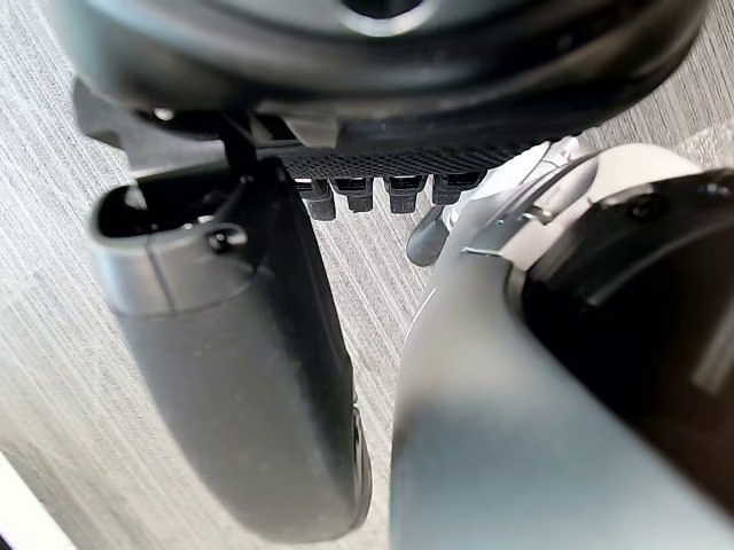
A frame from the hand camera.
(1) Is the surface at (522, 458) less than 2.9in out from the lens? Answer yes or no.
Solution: no
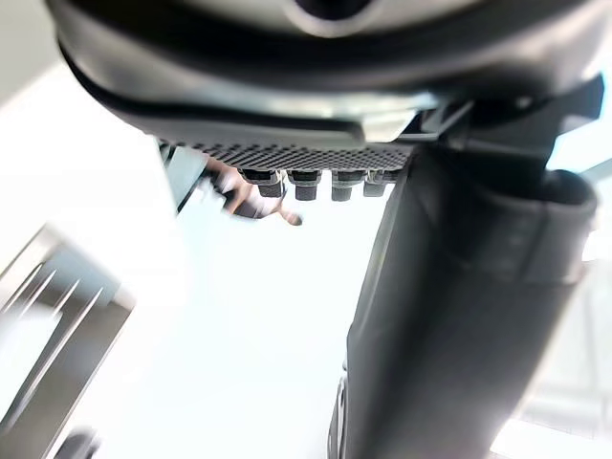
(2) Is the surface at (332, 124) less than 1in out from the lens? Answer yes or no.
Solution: no
